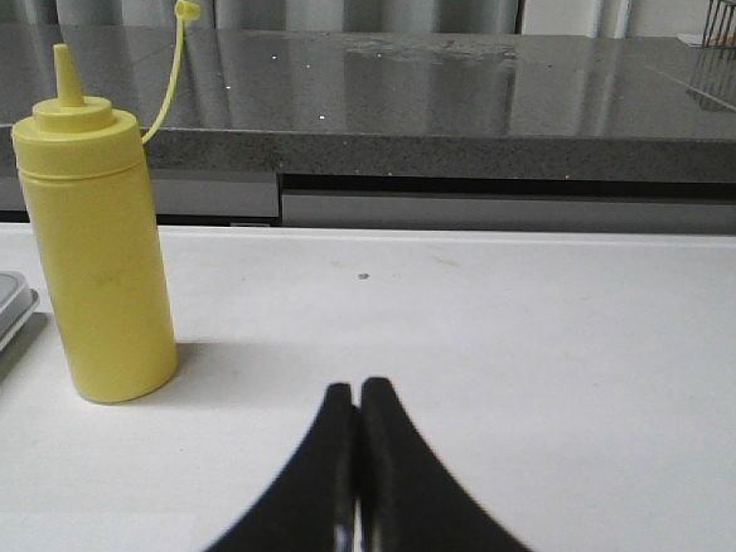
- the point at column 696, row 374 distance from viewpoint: 41.3 cm
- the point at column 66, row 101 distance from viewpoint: 31.0 cm
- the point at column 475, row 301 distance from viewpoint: 48.6 cm
